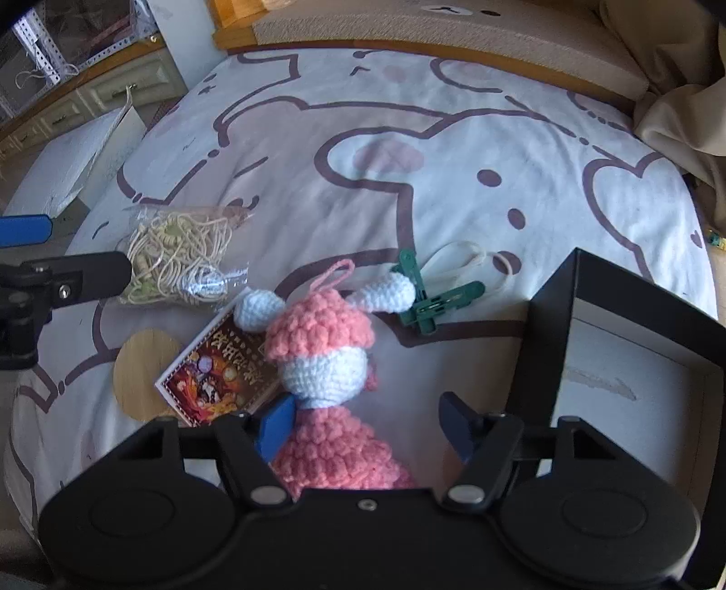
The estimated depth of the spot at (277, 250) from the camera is 0.237 meters.
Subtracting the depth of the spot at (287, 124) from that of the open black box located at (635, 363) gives -0.112 meters.
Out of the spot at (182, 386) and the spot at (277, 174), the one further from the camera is the spot at (277, 174).
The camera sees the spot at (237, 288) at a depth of 0.228 meters.
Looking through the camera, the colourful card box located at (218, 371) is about 0.183 meters away.
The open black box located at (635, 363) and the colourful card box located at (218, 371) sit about 0.280 meters from each other.
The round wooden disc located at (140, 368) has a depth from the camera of 0.199 meters.
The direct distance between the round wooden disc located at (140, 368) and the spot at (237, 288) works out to 0.095 meters.
